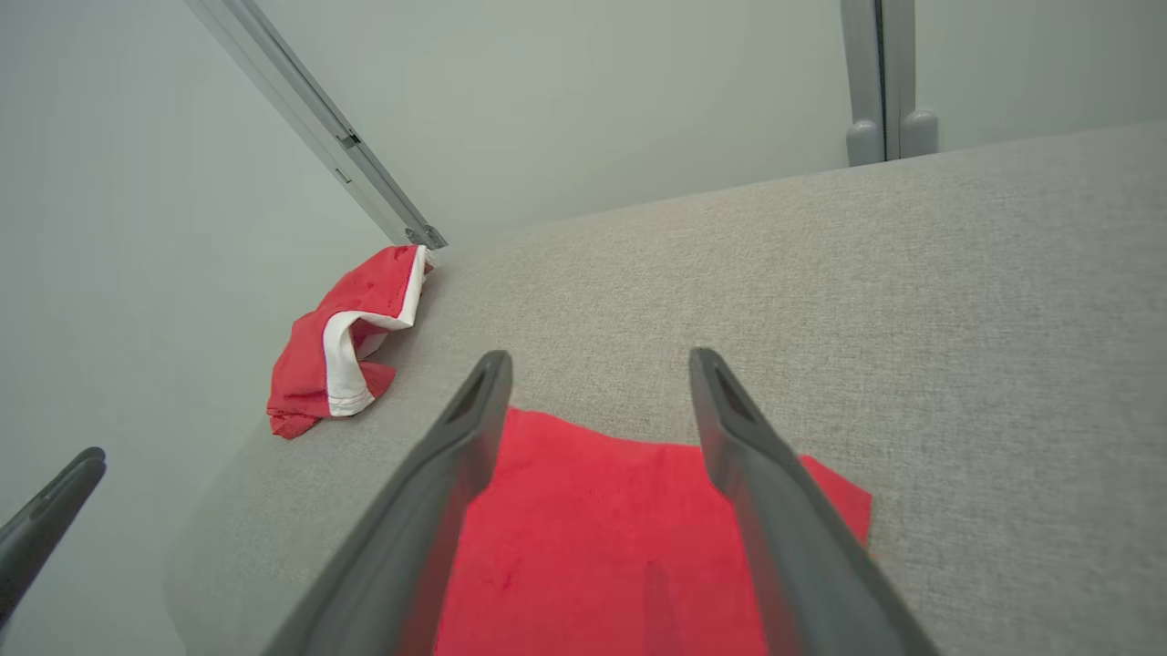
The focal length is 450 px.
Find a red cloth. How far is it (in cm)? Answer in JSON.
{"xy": [325, 385], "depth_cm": 39.5}
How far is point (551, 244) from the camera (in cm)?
47.3
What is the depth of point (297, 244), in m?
0.886
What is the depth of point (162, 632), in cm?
66.2
